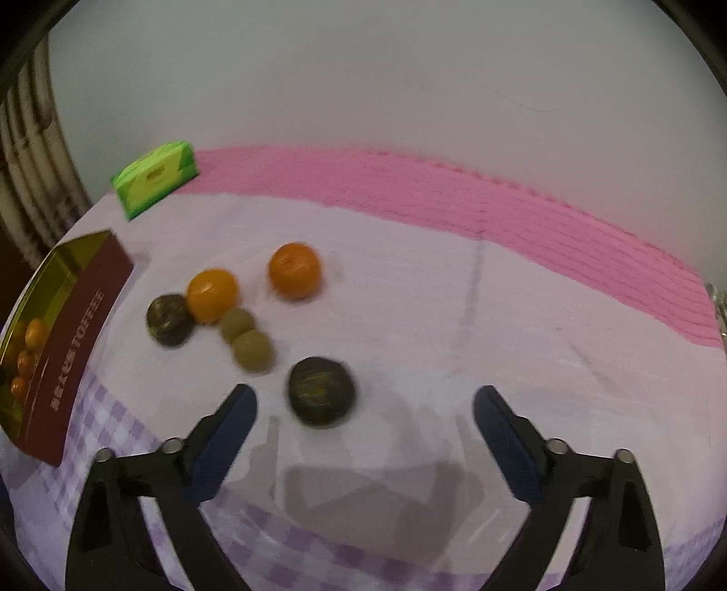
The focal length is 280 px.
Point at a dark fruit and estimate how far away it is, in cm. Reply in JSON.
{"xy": [321, 390], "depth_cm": 13.2}
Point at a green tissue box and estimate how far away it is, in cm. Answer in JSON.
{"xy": [167, 167], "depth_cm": 29.0}
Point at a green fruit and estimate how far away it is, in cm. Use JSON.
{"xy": [170, 323], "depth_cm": 15.7}
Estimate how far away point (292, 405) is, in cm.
13.3
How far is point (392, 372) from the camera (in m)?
0.160
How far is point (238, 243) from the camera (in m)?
0.232
